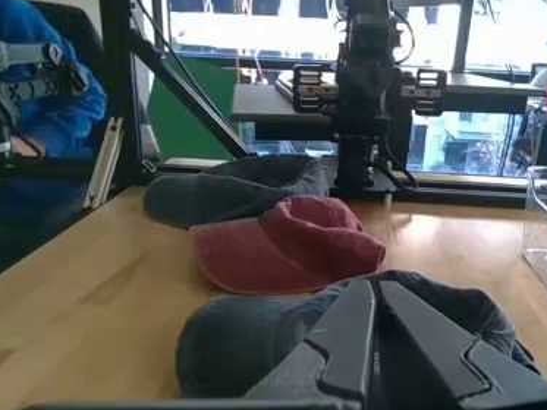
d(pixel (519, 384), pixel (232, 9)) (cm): 371.6
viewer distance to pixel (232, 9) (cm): 348.0
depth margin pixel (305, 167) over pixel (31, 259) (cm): 11.7
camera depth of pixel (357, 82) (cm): 57.0
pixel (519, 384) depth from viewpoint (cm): 5.7
